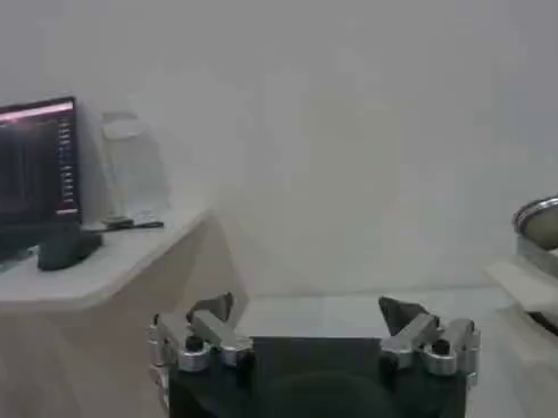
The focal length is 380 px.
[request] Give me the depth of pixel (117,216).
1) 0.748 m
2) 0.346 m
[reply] 1
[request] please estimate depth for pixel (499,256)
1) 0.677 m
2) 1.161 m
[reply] 1
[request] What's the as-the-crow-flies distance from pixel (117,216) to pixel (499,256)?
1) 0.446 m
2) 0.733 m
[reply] 2
